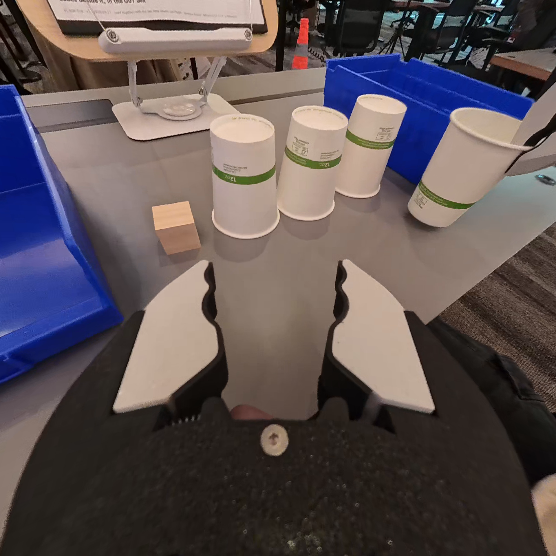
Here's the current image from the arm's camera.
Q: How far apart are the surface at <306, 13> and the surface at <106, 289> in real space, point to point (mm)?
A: 5226 mm
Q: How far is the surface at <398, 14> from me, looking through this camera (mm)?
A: 4574 mm
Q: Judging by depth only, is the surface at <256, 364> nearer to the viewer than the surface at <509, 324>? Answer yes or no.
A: Yes
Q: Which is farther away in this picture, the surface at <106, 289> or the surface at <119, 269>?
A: The surface at <119, 269>
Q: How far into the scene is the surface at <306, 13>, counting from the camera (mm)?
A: 3509 mm
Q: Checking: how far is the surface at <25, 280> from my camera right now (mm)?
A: 232 mm
